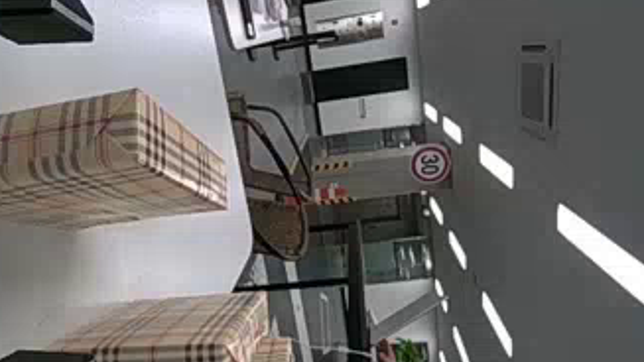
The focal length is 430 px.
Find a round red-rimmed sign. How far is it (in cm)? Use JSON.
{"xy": [430, 170], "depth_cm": 485.4}
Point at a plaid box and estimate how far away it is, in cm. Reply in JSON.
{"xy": [77, 164], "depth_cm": 16.1}
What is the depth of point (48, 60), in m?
0.28
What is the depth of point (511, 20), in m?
4.34
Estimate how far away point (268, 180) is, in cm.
202.1
